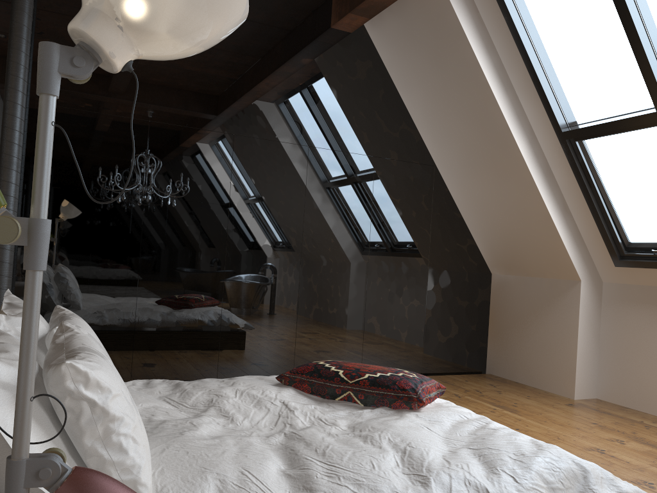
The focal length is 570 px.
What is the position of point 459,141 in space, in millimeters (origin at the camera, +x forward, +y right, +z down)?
(5005, 1154, -923)

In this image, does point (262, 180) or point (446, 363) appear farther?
point (446, 363)

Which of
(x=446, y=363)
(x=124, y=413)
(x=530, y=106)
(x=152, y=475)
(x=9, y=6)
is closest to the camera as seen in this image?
(x=124, y=413)

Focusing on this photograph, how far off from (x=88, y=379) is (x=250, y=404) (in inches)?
47.9

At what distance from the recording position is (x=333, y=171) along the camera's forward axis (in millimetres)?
5008

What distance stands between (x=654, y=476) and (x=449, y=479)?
193 cm

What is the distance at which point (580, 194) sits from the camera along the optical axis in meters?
4.55

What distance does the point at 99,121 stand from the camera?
13.7 feet

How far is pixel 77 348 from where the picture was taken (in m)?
1.59

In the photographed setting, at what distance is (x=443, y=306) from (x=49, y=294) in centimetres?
345

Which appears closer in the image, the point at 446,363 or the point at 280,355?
the point at 280,355

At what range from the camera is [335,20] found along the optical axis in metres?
4.90

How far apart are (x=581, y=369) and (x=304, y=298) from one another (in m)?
2.42

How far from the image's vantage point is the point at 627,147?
4050 mm

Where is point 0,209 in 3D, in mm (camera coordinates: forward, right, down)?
(798, -459, -52)

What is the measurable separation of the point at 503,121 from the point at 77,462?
3.97 meters

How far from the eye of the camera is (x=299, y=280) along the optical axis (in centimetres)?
488

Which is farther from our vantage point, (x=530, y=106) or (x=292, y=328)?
(x=292, y=328)

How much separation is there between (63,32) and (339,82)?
2.20m

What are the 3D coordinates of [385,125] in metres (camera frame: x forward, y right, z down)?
(5.23, 0.52, -1.11)

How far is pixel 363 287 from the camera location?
5.15m

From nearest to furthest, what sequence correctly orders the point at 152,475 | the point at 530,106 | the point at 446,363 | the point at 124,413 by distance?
the point at 124,413, the point at 152,475, the point at 530,106, the point at 446,363

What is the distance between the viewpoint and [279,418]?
2363 millimetres
